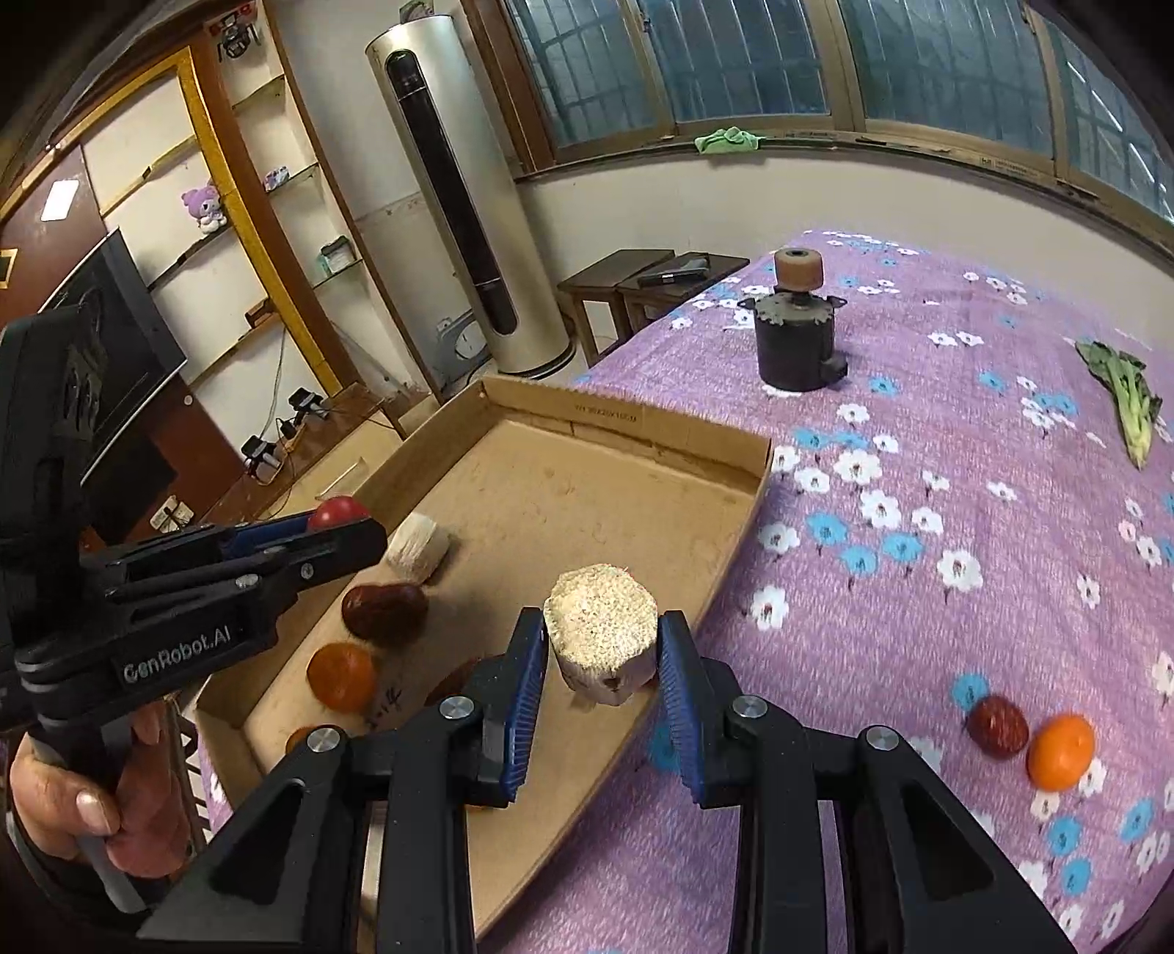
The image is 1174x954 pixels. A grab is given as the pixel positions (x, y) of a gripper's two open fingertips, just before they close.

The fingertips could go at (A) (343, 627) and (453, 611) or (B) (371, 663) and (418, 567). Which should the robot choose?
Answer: A

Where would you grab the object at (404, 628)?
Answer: [[338, 623], [462, 611]]

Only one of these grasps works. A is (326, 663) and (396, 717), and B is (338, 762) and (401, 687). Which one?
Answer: A

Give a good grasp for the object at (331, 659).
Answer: [[313, 713], [406, 660]]

